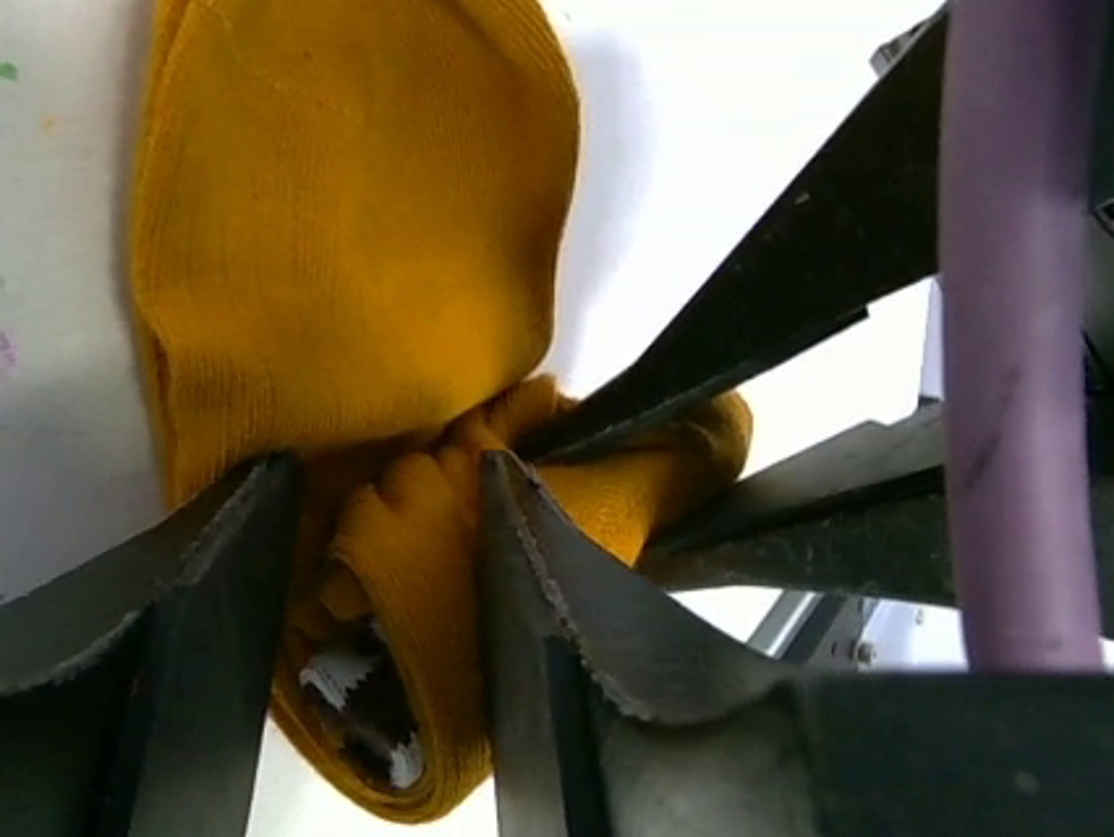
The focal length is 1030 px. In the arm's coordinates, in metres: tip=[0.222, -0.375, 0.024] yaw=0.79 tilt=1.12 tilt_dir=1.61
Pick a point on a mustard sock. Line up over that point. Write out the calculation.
Mustard sock: pixel (356, 160)
Going straight down, the gripper lands at: (373, 473)
Offset right in the image ~ 0.004 m
Offset up in the image ~ 0.045 m
Image right, in the arm's axes = (cos(yaw), sin(yaw)) = (cos(0.79), sin(0.79)) = (0.704, 0.710)
Image up, in the arm's axes = (-sin(yaw), cos(yaw)) = (-0.710, 0.704)
Move = offset right * image right + offset up * image up = 0.004 * (0.704, 0.710) + 0.045 * (-0.710, 0.704) = (-0.029, 0.035) m
Goal = tip + move = (0.222, -0.375) + (-0.029, 0.035) = (0.193, -0.340) m
Distance to move = sqrt((-0.029)**2 + 0.035**2) = 0.045 m
Lined up before the move (within 0.02 m)? 0.045 >= 0.02, so no
